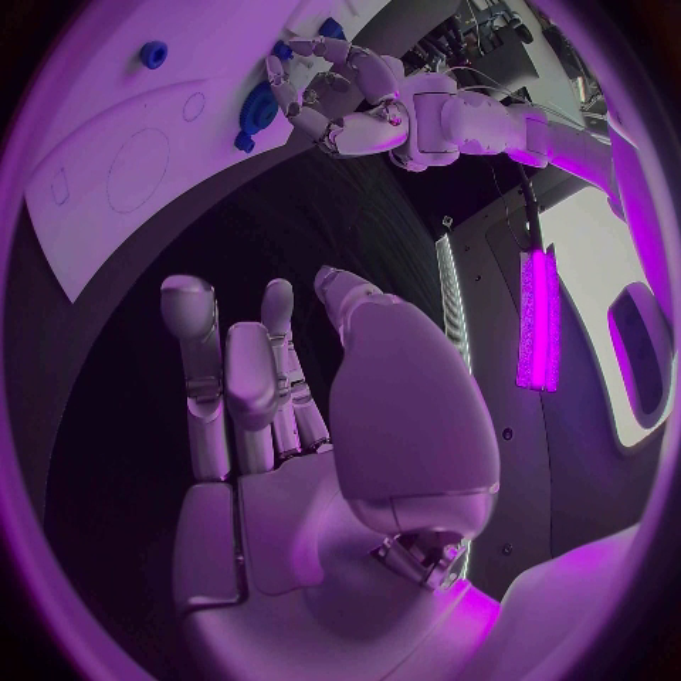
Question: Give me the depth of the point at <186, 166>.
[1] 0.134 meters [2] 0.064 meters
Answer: [1] 0.134 meters

